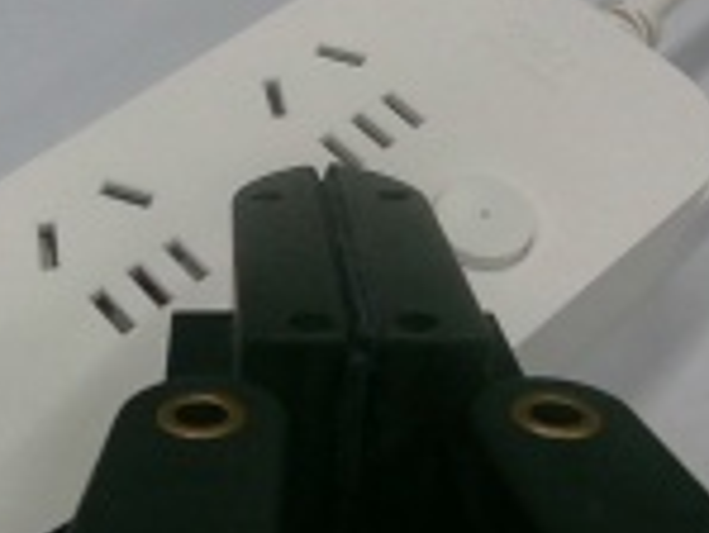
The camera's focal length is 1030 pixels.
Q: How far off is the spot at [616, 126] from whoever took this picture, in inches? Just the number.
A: 6.3
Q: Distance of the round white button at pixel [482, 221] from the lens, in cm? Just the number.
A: 14.8
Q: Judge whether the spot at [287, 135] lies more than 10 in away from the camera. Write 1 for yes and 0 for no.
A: 0
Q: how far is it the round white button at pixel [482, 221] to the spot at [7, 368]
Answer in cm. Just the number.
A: 6.8
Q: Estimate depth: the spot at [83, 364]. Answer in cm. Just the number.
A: 13.2
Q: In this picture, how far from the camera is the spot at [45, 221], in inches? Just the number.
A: 5.6
